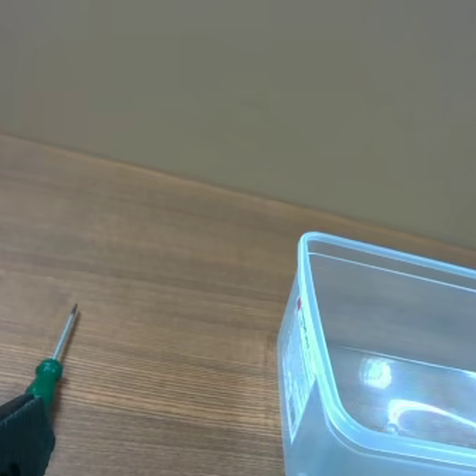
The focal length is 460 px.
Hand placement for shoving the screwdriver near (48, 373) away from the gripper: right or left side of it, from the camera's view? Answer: right
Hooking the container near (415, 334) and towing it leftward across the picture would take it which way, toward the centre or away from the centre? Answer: toward the centre
